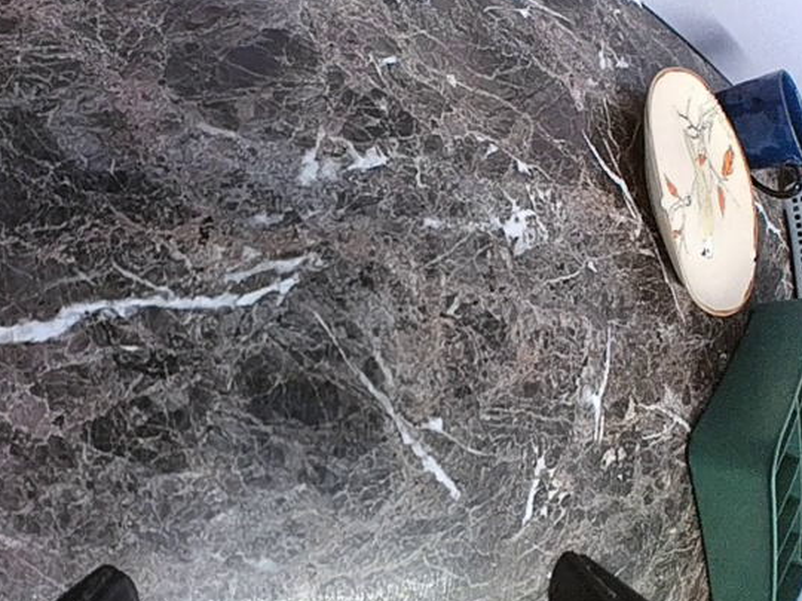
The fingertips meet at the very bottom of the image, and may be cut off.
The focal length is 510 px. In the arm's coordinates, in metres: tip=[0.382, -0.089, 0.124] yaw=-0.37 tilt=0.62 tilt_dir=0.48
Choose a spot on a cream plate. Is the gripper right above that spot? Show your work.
Cream plate: pixel (697, 169)
Going straight down, the gripper lands at: (225, 475)
Error right in the image ≈ 0.362 m
Error up in the image ≈ 0.183 m
Image right, in the arm's axes = (cos(yaw), sin(yaw)) = (cos(-0.37), sin(-0.37)) = (0.932, -0.362)
Image up, in the arm's axes = (-sin(yaw), cos(yaw)) = (0.362, 0.932)
Move = error right * image right + error up * image up = 0.362 * (0.932, -0.362) + 0.183 * (0.362, 0.932) = (0.404, 0.040) m
New position = tip + move = (0.382, -0.089) + (0.404, 0.040) = (0.786, -0.049) m
Distance to move = sqrt(0.404^2 + 0.040^2) = 0.406 m
Lined up (within 0.02 m)? 0.406 >= 0.02, so no
